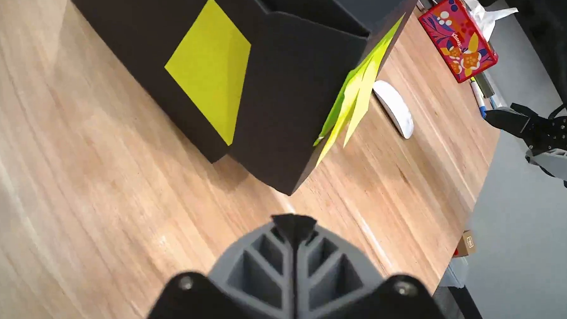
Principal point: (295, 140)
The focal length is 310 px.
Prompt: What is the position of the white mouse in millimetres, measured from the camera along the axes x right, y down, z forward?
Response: (157, -81, 525)

